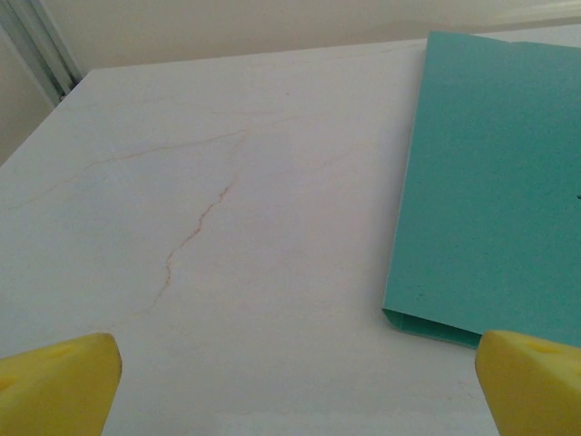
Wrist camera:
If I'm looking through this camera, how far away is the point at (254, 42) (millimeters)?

414 mm.

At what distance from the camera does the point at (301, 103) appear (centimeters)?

32.1 cm.

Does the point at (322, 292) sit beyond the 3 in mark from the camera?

Yes.

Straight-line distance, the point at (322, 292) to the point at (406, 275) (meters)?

0.044 m.

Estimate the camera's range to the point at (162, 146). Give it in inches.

11.8 in.

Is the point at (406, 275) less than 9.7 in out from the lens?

Yes.

